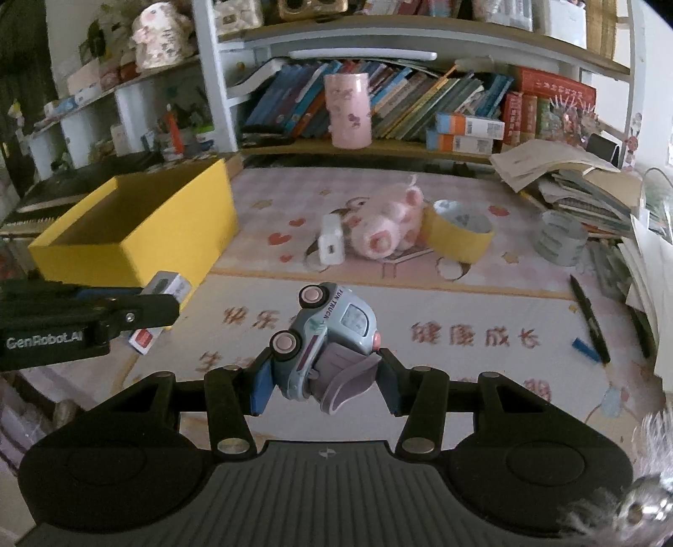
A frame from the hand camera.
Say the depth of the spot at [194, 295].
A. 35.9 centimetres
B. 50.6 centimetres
A
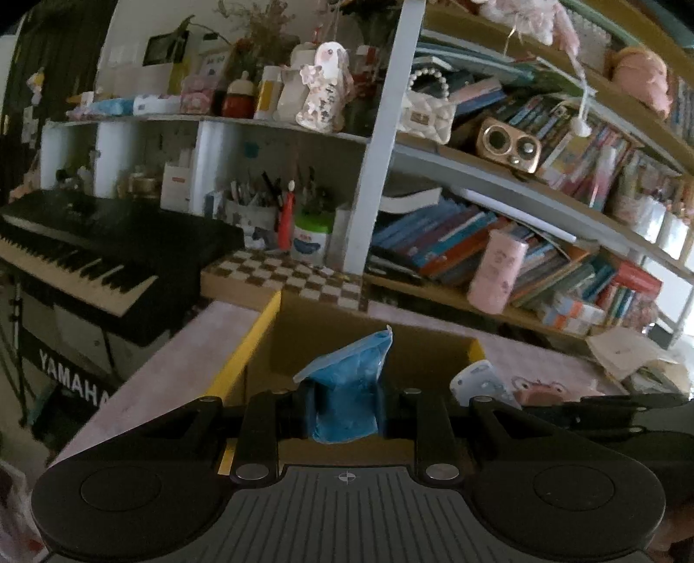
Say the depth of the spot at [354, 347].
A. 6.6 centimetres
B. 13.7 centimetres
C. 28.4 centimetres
B
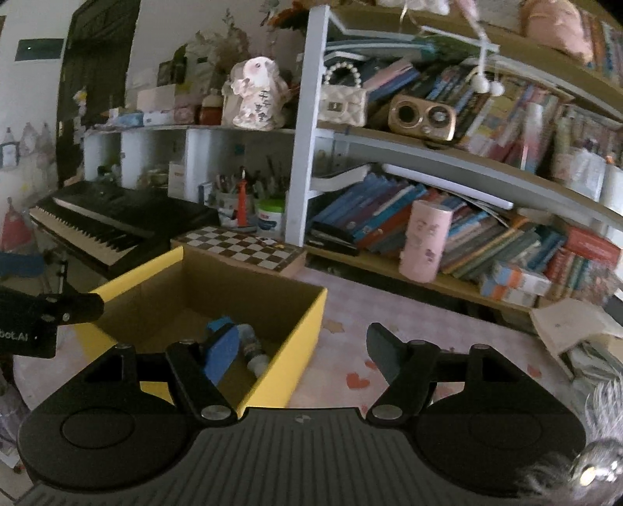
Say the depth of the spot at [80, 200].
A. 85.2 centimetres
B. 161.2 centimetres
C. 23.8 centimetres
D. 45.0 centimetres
A
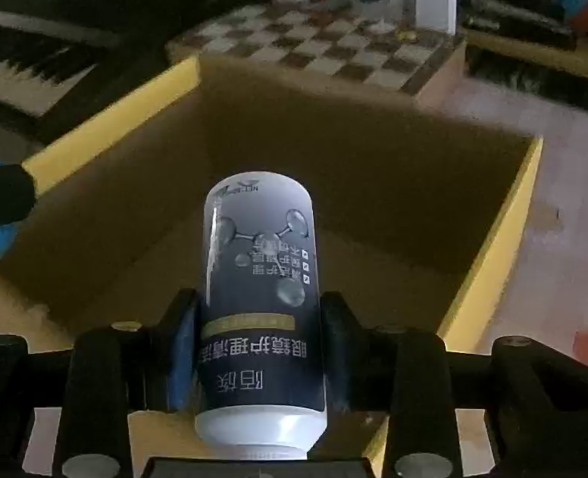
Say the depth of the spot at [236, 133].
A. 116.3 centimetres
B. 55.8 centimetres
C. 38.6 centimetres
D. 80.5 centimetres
C
